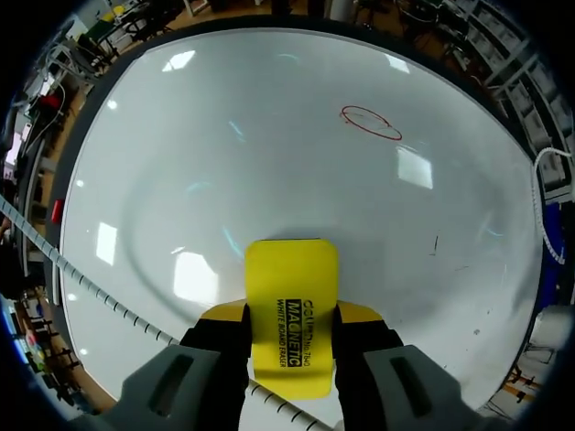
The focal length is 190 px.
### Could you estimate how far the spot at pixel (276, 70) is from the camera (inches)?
About 5.8 in.

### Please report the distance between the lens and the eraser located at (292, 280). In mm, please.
About 91 mm.

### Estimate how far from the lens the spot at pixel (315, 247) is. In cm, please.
About 9.4 cm.

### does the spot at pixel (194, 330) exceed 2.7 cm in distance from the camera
Yes.

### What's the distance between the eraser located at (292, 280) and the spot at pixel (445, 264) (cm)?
About 13.2 cm.

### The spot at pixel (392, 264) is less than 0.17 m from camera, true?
Yes.

